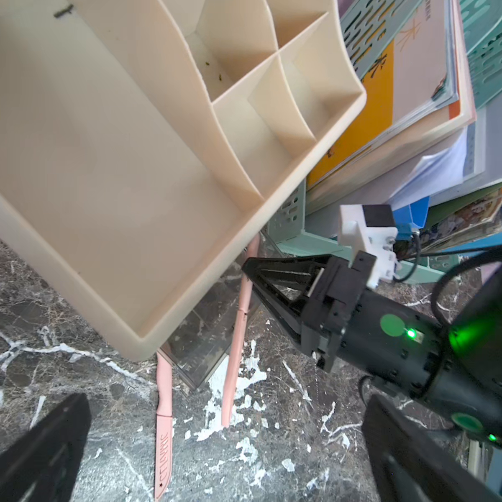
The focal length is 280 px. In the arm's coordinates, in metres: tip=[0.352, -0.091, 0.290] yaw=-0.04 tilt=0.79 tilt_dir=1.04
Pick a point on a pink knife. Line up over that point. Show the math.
Pink knife: pixel (163, 364)
Where the gripper would land: (127, 341)
Gap right in the image ≈ 0.043 m
Gap up in the image ≈ -0.027 m
Image right, in the arm's axes = (cos(yaw), sin(yaw)) = (cos(-0.04), sin(-0.04)) = (0.999, -0.040)
Image up, in the arm's axes = (-sin(yaw), cos(yaw)) = (0.040, 0.999)
Move = gap right · image right + gap up · image up = 0.043 · (0.999, -0.040) + (-0.027) · (0.040, 0.999) = (0.042, -0.029) m
Goal = tip + move = (0.352, -0.091) + (0.042, -0.029) = (0.394, -0.120) m
Distance to move = √(0.042² + (-0.029)²) = 0.051 m
Lined up to begin with (within 0.02 m)? 0.051 ≥ 0.02, so no
